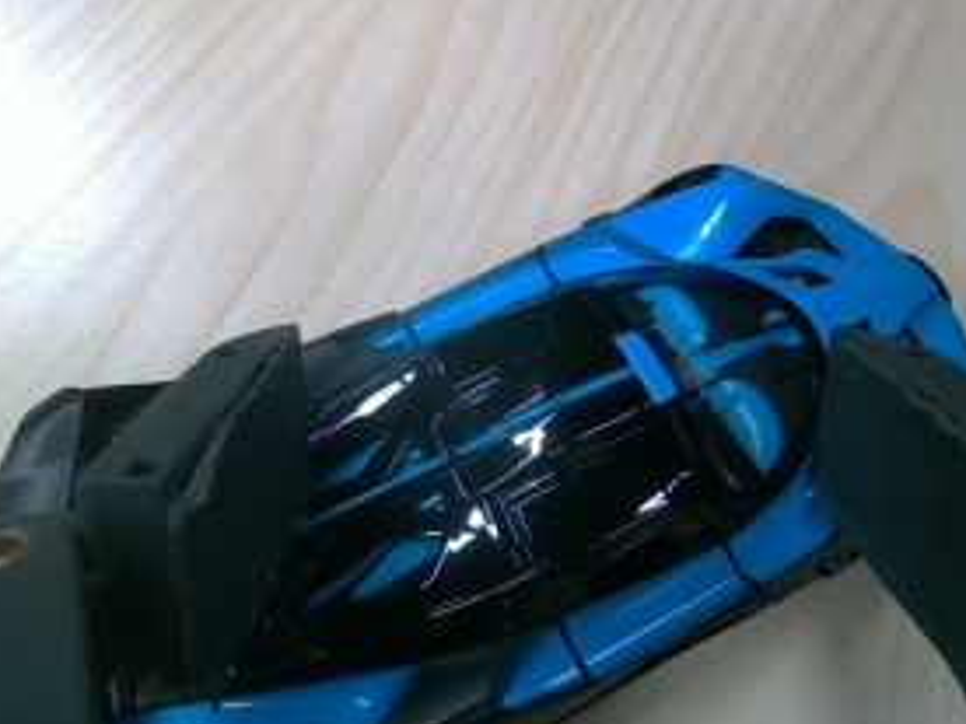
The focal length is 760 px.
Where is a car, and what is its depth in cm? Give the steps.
Location: (565, 512)
Opposite edges: (435, 297), (610, 686)
Apparent span = √((610 - 435)² + (686 - 297)²) = 427 px
Real span ≈ 5.6 cm
Distance from the camera = focal length · real span / apparent span = 760 · 5.6 / 427 = 10.0 cm
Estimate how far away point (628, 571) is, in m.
0.101
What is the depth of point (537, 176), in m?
0.167
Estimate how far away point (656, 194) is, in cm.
13.4
